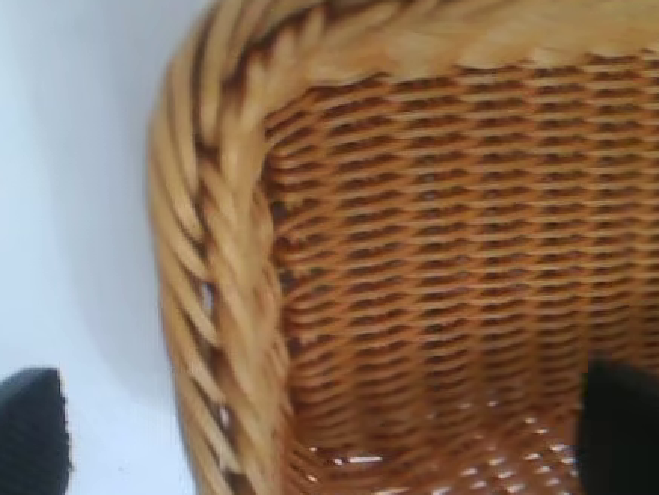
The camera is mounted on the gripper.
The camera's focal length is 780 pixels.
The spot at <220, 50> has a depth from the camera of 123 mm.
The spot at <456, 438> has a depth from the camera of 266 mm.
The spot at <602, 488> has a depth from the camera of 116 mm.
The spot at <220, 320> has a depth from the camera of 137 mm.
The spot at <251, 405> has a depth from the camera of 143 mm.
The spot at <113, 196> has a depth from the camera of 213 mm.
